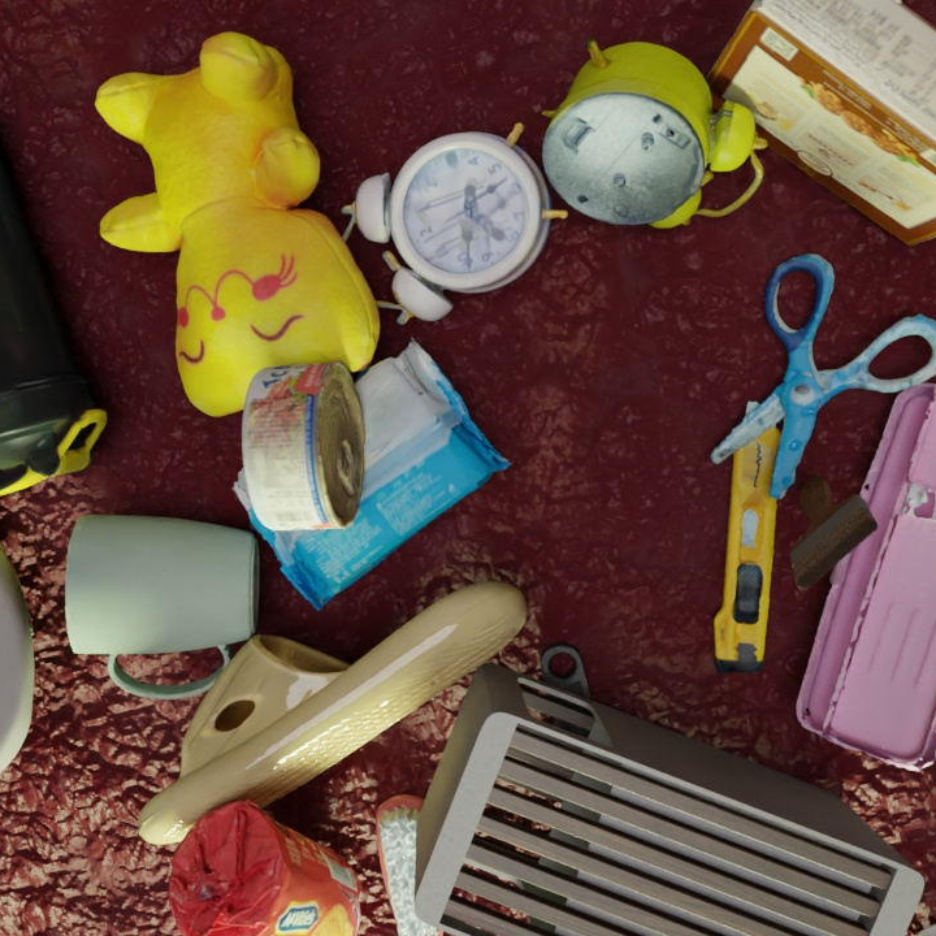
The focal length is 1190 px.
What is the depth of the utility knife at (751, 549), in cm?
67.6
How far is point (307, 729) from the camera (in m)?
0.654
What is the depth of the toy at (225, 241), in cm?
65.9
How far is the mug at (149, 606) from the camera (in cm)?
70.5
